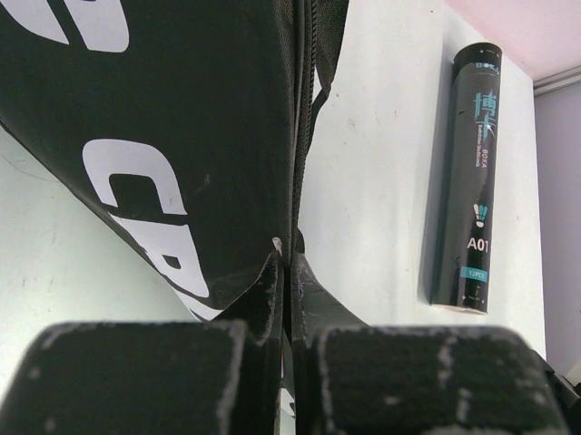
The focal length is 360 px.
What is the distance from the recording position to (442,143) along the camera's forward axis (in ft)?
1.709

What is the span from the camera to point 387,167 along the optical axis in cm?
44.2

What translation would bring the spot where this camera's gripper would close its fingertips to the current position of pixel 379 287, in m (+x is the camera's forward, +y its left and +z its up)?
(0.264, -0.101, -0.061)

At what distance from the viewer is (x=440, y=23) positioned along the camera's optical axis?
1.825 feet

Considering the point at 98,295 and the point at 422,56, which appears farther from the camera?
the point at 422,56

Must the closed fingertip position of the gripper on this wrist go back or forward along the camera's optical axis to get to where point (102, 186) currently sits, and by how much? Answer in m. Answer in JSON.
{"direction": "forward", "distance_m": 0.044}

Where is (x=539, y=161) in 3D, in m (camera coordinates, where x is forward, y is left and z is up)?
(0.786, -0.551, 0.132)

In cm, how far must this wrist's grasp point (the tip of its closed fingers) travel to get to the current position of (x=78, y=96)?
12.4

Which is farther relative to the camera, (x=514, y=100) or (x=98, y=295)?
(x=514, y=100)

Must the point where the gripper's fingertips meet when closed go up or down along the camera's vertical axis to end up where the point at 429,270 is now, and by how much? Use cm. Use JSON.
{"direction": "down", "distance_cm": 5.0}

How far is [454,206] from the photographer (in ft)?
1.526

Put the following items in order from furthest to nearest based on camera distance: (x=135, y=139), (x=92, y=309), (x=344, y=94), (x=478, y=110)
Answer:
(x=478, y=110), (x=344, y=94), (x=92, y=309), (x=135, y=139)

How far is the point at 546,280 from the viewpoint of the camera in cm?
73.8

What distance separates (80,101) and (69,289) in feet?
0.421

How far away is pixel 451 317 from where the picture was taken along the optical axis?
499 millimetres

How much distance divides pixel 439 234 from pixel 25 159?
0.458 meters

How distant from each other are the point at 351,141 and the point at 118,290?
0.933 ft

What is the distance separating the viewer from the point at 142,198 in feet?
0.621

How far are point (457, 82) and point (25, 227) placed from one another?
0.556 metres

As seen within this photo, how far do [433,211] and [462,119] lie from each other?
13.8cm

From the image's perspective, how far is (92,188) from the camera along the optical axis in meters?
0.198

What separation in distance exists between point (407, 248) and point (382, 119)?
167mm

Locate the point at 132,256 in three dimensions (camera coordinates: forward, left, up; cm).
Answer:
(25.6, 11.7, -2.6)

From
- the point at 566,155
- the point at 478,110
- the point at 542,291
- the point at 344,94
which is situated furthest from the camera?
the point at 566,155

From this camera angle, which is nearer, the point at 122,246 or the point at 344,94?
the point at 122,246

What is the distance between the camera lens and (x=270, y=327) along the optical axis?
7.6 centimetres

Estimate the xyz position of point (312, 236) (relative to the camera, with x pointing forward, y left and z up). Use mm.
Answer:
(360, -19, -17)
